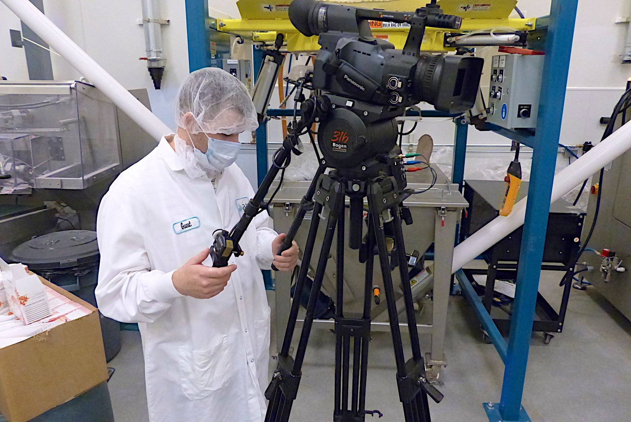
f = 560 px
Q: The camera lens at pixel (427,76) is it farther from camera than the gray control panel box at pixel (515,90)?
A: no
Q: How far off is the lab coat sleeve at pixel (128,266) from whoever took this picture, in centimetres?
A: 144.6 cm
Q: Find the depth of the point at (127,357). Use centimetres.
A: 257.4 cm
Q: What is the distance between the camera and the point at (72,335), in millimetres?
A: 1816 mm
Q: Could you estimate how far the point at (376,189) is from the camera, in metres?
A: 1.395 m
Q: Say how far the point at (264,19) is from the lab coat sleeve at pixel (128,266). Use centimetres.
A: 109.3 cm
